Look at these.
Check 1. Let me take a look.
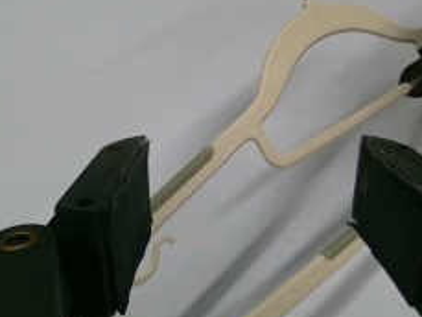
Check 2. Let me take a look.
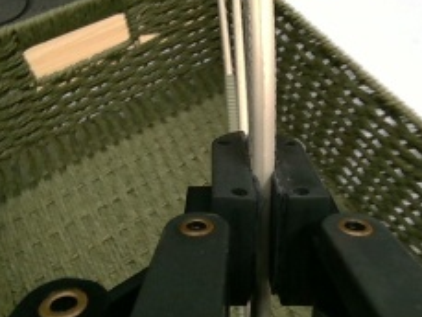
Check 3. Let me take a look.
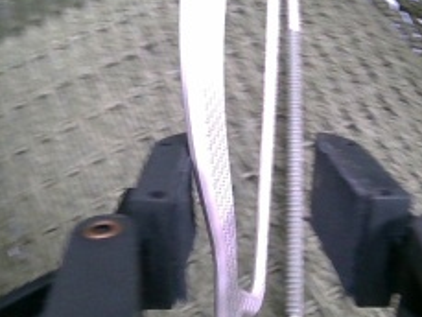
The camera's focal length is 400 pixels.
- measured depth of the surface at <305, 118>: 0.219 m
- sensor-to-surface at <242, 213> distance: 0.198 m
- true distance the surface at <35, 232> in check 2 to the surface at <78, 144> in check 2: 0.085 m
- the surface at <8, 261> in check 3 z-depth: 0.189 m
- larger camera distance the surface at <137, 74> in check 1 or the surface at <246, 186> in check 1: the surface at <137, 74> in check 1
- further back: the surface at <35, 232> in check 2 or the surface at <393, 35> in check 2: the surface at <393, 35> in check 2
